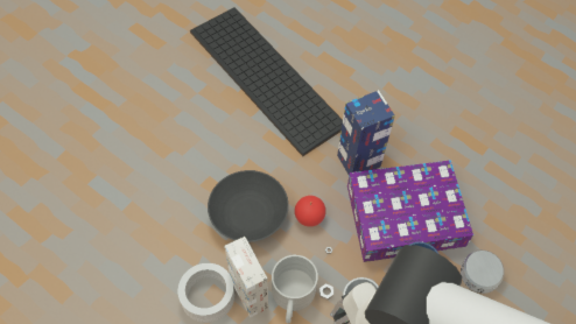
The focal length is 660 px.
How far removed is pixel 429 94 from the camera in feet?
5.079

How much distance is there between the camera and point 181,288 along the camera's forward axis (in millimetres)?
1255

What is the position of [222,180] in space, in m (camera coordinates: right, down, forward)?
(-0.133, 0.037, 1.371)

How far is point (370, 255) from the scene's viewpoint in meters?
1.306

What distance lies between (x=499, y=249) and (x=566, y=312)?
183mm

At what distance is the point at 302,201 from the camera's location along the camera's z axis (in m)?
1.341

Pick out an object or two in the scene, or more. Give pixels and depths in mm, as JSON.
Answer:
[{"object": "box", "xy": [365, 133], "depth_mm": 1274}]

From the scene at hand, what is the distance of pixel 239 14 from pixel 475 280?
0.853m

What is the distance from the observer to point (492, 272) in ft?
4.228

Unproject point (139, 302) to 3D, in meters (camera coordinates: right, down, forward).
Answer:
(-0.281, 0.268, 1.291)

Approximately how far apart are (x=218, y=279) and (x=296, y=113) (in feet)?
1.366

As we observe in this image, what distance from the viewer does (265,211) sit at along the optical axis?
1385 millimetres

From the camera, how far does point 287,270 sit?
1.320 m

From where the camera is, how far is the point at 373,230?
1.303 m
